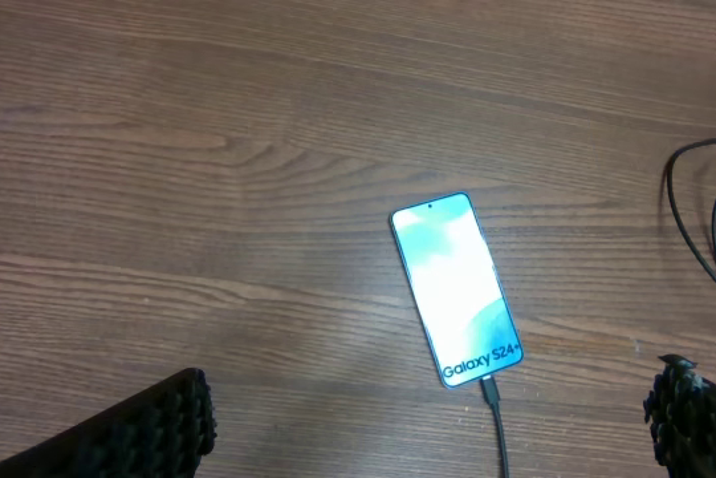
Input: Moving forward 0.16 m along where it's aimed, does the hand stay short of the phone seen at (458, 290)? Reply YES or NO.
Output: YES.
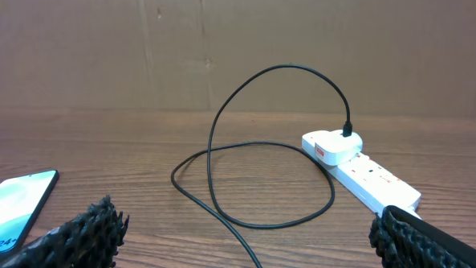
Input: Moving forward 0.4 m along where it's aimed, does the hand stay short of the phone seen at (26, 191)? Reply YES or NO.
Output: NO.
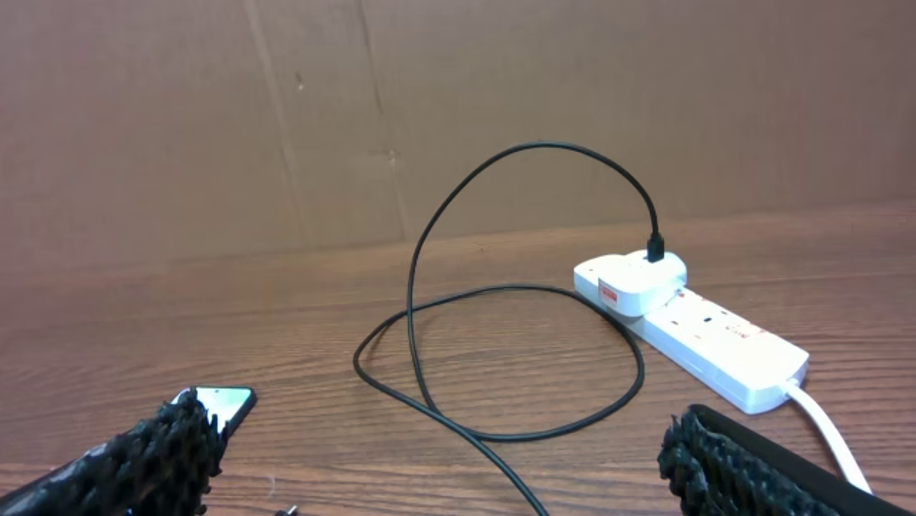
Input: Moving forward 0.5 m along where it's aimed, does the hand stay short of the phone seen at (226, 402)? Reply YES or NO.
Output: NO.
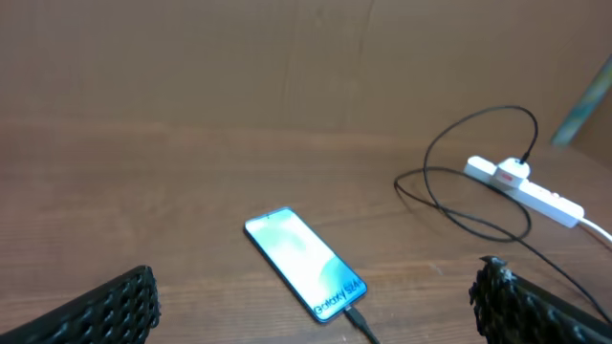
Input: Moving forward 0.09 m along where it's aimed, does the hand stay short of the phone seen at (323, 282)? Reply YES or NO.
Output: YES.
